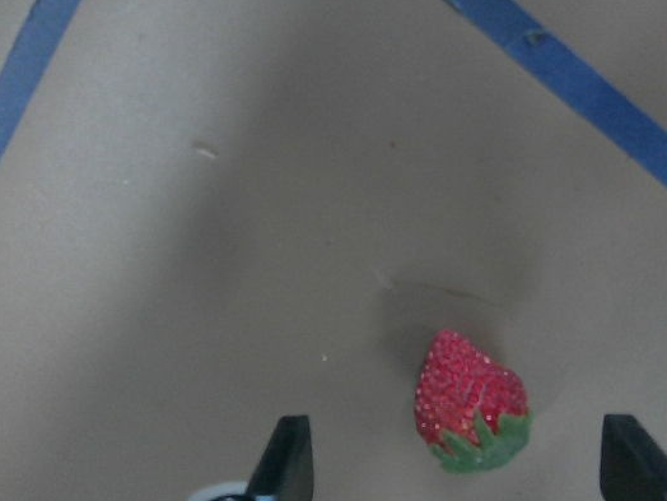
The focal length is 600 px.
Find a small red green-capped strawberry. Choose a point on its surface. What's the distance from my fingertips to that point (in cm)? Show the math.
Where the fingertips would meet: at (455, 442), depth ≈ 15.9 cm
Small red green-capped strawberry: at (469, 403), depth ≈ 16.0 cm
Forward = object depth − fingertip depth = 16.0 − 15.9 = 0.1 cm
Right of the fingertips ≈ 0.4 cm
Down from the fingertips ≈ -1.0 cm
Total distance = √(forward² + right² + down²) = √(0.1² + 0.4² + (-1.0)²) = 1.1 cm
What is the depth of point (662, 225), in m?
0.158
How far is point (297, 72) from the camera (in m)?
0.152
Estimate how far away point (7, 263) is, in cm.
17.6
